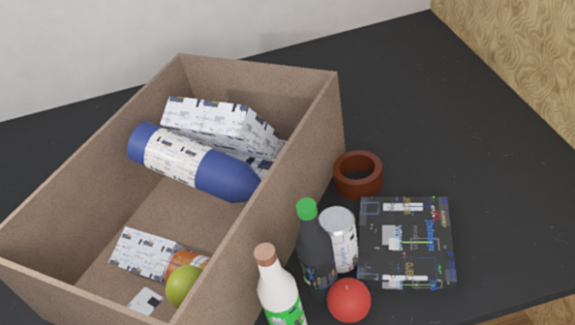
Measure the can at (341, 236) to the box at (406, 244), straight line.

roughly 6 in

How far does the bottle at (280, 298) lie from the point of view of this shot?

It's roughly 28 in from the lens.

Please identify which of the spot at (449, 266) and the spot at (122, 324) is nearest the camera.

The nearer one is the spot at (122, 324).

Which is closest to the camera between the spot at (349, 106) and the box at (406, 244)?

Should be the box at (406, 244).

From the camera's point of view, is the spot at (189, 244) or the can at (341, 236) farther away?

the spot at (189, 244)

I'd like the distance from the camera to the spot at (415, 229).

The depth is 35 in.

